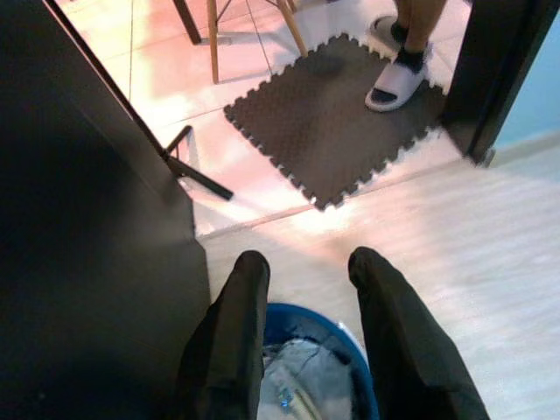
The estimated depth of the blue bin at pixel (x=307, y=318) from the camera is 55.8 cm.
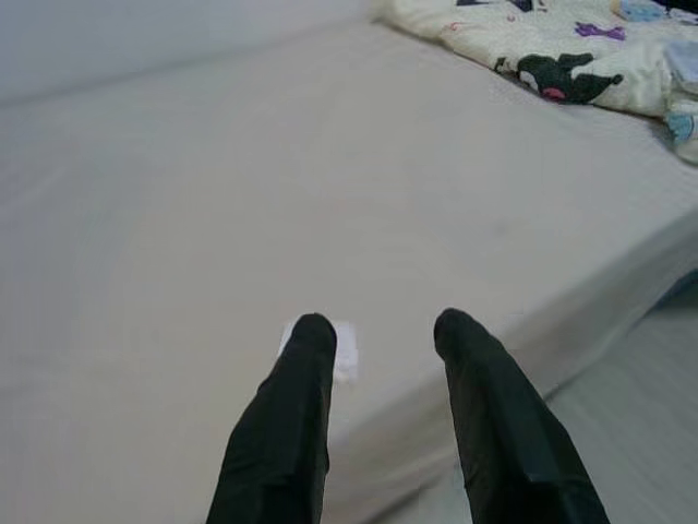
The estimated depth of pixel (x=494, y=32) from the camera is 94.4 cm.
